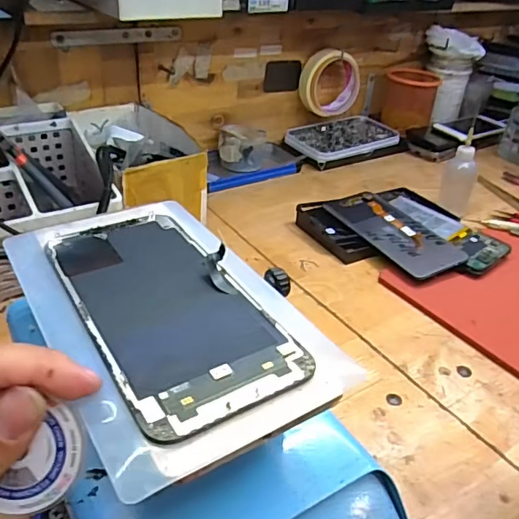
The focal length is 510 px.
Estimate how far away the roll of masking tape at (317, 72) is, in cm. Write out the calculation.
Edge pixels: (329, 48), (329, 117)
Actual size ≈ 10.5 cm
Apparent size = 117 − 48 = 69 px
Distance = focal length × actual size / apparent size = 510 × 10.5 / 69 = 77.6 cm
